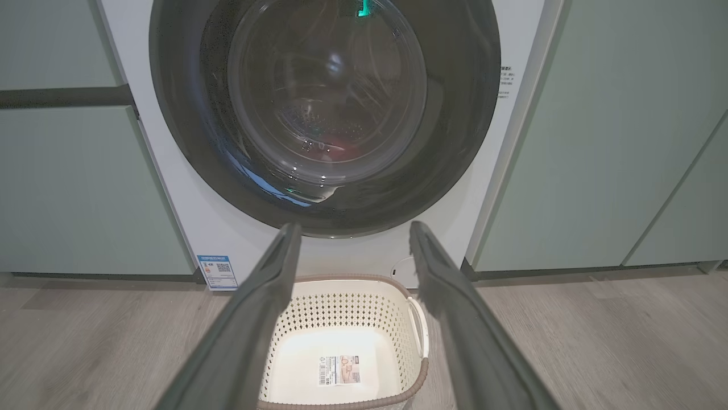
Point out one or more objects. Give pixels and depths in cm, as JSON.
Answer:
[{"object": "door", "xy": [466, 114], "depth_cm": 41.5}, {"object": "basket", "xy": [410, 335], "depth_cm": 50.5}]

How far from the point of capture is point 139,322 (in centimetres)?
64.6

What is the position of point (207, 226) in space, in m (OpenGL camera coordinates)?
(-0.311, -0.060, -0.558)

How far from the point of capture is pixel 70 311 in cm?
66.0

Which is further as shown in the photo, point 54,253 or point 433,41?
point 54,253

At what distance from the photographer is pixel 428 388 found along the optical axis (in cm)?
52.9

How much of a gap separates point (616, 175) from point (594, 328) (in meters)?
0.374

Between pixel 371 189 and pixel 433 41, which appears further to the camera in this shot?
pixel 371 189

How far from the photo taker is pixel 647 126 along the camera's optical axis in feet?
1.600

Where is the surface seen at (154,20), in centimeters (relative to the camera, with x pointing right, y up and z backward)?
(-25.5, 21.6, -33.2)

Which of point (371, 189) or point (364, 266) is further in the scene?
point (364, 266)

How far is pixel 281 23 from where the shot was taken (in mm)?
384

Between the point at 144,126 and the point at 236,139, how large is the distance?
0.507 feet

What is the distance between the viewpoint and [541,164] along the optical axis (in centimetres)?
51.5

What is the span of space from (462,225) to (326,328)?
37.0 centimetres

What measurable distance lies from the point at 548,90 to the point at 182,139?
1.891 feet

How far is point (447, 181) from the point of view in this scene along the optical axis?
18.55 inches

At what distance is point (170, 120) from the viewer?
1.317 feet
